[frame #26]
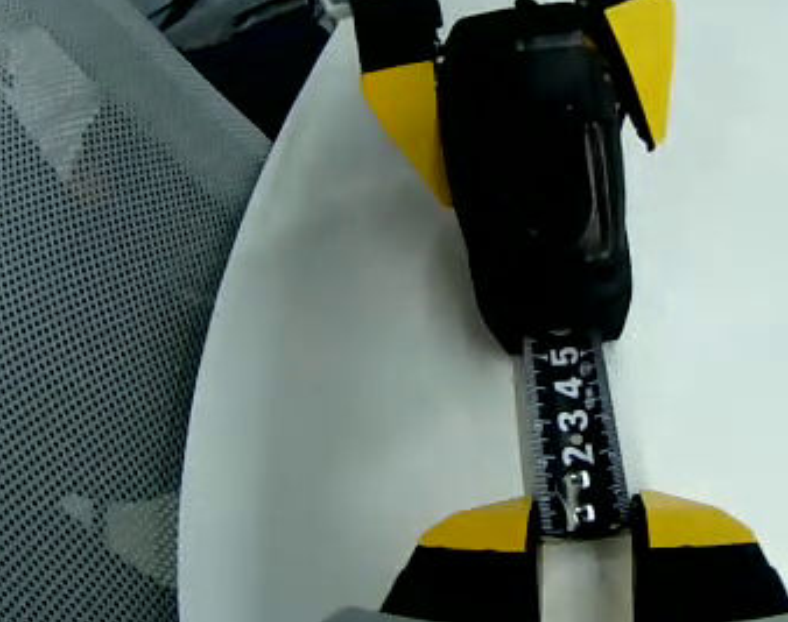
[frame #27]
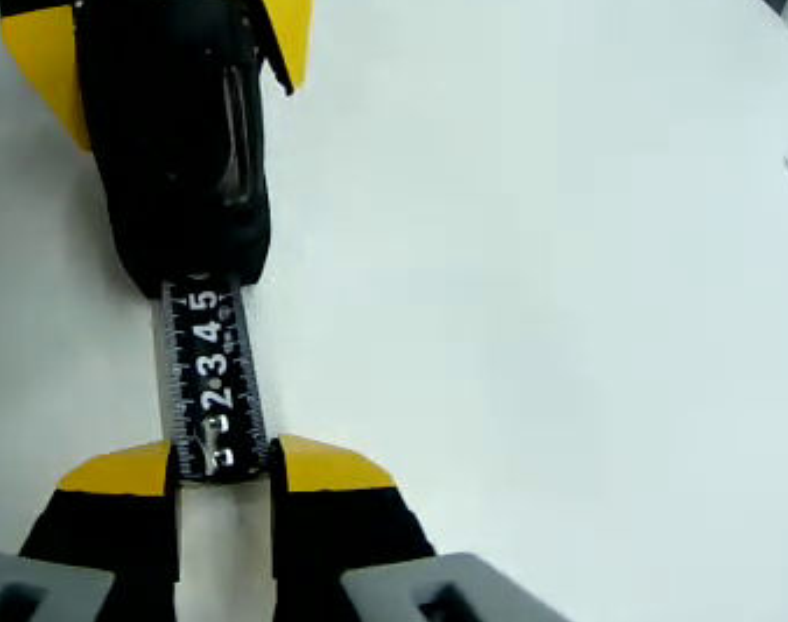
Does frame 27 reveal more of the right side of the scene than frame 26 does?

yes

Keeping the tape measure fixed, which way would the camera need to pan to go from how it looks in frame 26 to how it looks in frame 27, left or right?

right

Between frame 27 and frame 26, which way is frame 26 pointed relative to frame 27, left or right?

left

